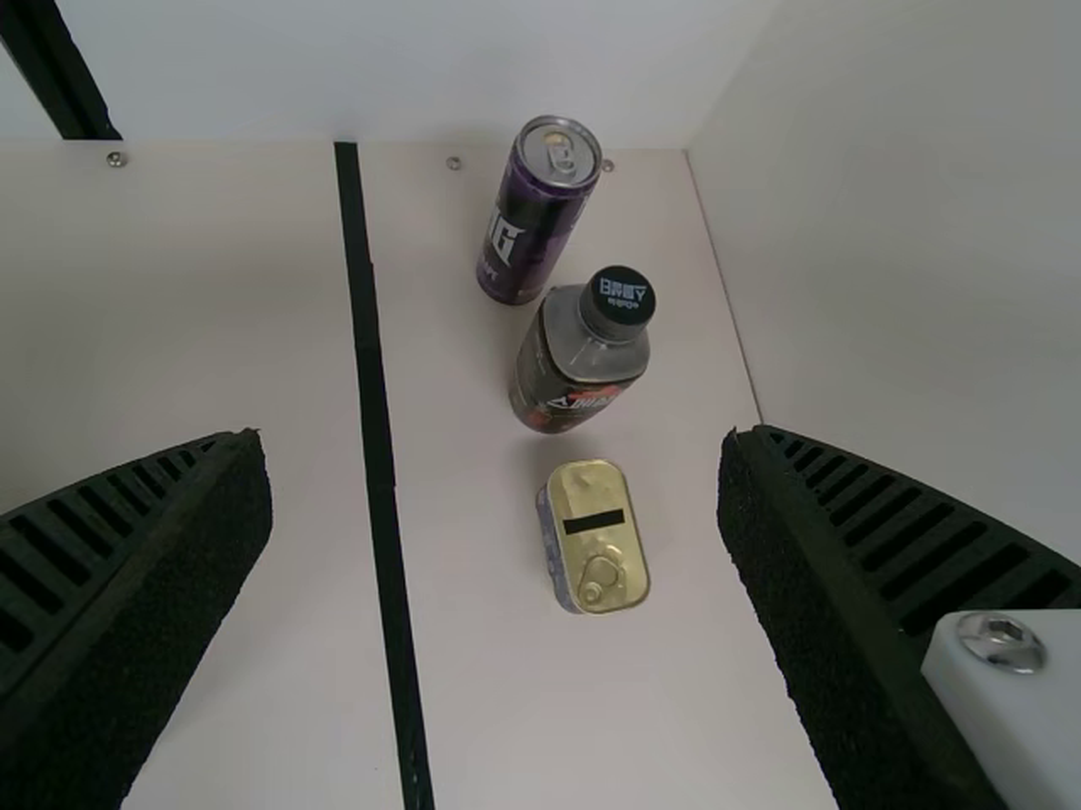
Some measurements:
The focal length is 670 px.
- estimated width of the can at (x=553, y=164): 5.4 centimetres.
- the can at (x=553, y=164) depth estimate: 40.1 centimetres.
